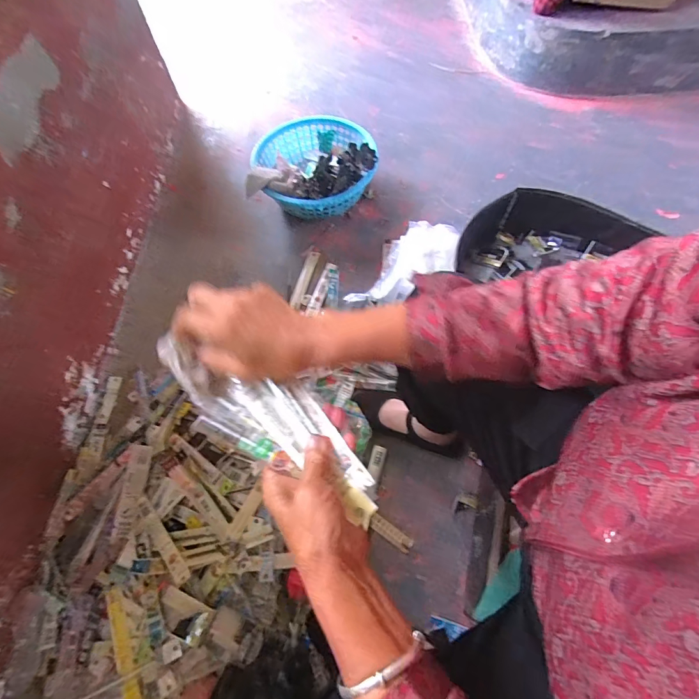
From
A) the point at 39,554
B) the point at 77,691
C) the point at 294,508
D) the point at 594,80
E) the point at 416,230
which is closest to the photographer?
the point at 294,508

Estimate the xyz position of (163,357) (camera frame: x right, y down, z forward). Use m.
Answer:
(-0.161, 0.007, 0.327)

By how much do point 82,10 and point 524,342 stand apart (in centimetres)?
117.4

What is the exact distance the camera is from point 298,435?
32.6 cm

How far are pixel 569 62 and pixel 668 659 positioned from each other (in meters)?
1.557

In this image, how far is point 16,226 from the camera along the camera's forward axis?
658 millimetres

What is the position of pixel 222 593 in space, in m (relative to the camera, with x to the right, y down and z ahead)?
(-0.218, 0.420, 0.647)

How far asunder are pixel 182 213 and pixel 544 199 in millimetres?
963

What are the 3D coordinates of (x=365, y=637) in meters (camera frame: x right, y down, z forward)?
(0.010, 0.185, 0.242)

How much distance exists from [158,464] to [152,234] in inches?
26.41

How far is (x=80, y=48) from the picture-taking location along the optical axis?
82.7 centimetres

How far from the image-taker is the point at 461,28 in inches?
58.98

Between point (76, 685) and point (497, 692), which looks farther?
point (76, 685)

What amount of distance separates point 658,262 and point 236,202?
111.6 cm

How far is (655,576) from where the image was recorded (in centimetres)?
18.4

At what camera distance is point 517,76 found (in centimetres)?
127.3

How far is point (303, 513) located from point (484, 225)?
0.777 metres

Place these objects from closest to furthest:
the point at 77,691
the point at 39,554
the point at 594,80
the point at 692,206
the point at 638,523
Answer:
the point at 638,523 → the point at 77,691 → the point at 39,554 → the point at 692,206 → the point at 594,80

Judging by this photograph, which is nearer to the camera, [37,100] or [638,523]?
[638,523]

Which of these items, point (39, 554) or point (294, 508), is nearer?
point (294, 508)

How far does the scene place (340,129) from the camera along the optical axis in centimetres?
106.6

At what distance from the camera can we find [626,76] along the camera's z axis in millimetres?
1197

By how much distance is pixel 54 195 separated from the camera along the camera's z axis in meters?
0.751
